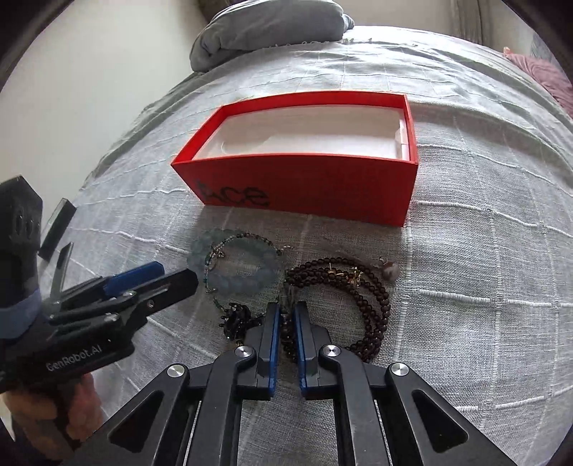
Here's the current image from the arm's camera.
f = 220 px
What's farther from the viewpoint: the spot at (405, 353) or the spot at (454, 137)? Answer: It's the spot at (454, 137).
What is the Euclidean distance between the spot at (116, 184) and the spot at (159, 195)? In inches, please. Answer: The distance is about 8.5 in.
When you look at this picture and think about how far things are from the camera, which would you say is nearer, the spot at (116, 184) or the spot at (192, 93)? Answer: The nearer one is the spot at (116, 184).
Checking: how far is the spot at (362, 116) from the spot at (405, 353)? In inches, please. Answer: I'd say 6.5 in.
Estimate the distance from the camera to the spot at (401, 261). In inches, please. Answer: I'd say 4.9 in.
